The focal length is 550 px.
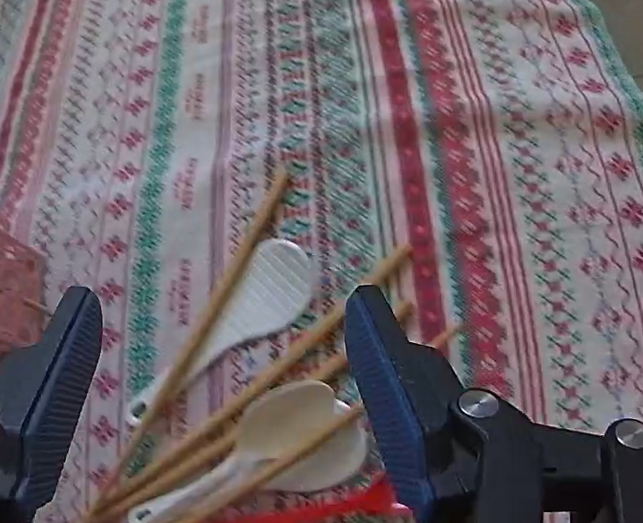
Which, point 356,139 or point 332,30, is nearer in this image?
point 356,139

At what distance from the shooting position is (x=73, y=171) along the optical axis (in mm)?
363

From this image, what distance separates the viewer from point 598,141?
0.955 feet

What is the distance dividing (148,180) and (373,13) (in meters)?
0.196

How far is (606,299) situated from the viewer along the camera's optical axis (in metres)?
0.266

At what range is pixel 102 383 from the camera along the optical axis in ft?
0.996

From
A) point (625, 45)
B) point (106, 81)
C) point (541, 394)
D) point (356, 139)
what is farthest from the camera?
point (625, 45)

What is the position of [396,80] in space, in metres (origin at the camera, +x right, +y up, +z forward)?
(0.050, 0.114, 0.337)

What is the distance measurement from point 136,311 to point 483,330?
0.196 meters

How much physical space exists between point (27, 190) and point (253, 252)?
19.1cm

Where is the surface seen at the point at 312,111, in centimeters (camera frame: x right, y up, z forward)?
(-0.5, 9.5, 34.3)

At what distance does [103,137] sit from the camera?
14.59 inches

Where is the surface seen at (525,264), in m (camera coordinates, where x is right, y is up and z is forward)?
(0.110, -0.005, 0.282)

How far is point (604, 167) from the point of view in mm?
287

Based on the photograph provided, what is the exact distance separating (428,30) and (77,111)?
0.886 feet

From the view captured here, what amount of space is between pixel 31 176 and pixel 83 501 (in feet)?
0.790

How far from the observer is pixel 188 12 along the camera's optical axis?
395mm

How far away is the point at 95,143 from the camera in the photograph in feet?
1.212

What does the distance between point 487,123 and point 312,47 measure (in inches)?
5.30

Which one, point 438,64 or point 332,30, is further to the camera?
point 332,30

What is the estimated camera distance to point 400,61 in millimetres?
342

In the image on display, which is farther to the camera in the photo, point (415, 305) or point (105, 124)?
point (105, 124)

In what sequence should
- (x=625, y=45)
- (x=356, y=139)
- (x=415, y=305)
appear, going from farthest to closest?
(x=625, y=45), (x=356, y=139), (x=415, y=305)
